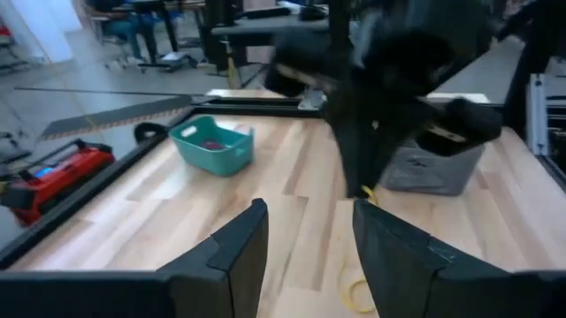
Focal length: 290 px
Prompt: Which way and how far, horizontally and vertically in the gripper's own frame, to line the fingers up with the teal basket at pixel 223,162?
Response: left by 11.7 centimetres and down by 11.1 centimetres

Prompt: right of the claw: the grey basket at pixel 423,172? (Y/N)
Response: Y

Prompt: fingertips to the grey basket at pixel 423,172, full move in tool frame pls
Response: right by 18.6 centimetres, down by 9.9 centimetres and forward by 28.4 centimetres

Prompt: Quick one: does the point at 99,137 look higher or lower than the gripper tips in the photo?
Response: higher

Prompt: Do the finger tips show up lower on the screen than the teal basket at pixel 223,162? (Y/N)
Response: Y

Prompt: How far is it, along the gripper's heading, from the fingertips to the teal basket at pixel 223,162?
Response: 36.1 centimetres

